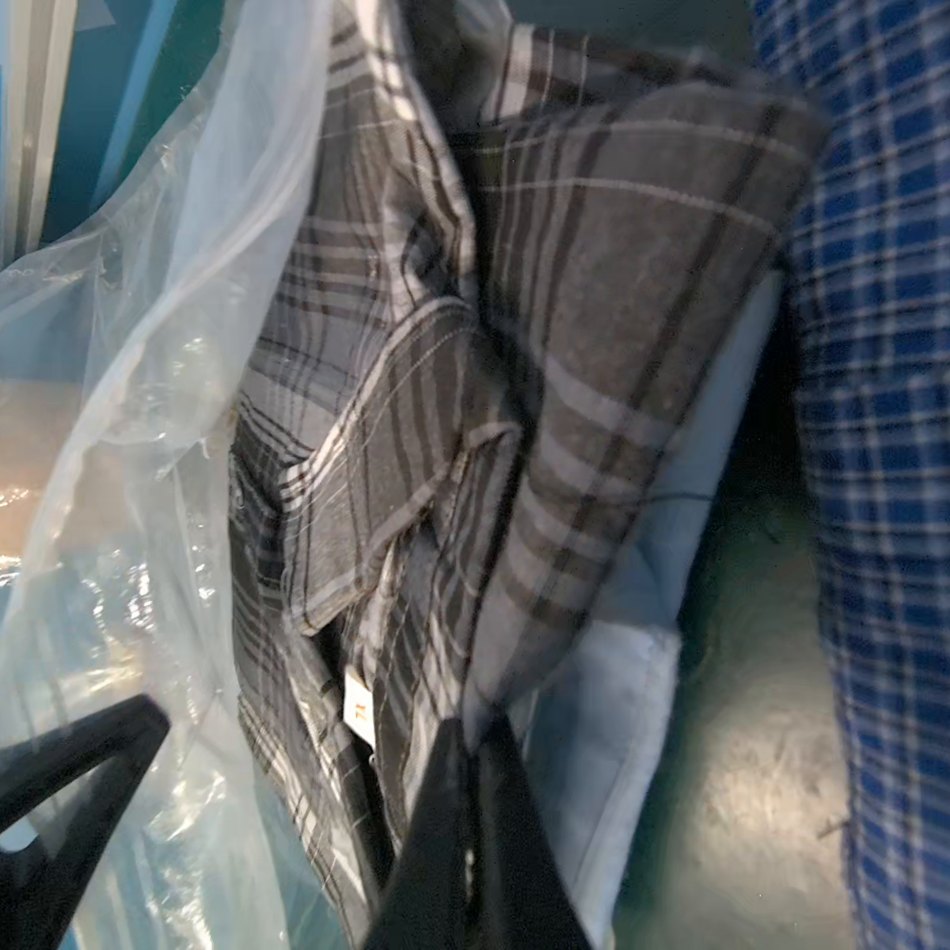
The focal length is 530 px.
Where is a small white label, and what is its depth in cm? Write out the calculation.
Pixel: (359, 697)
Edge pixels: (355, 672), (360, 737)
Size in pixels = √((360 - 355)² + (737 - 672)²) = 65 px
True size ≈ 2.1 cm
Depth = focal length × true size / size in pixels = 530 × 2.1 / 65 = 17.1 cm
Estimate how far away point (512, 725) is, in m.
0.099
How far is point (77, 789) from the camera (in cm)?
16.0
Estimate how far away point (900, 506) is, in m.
0.079
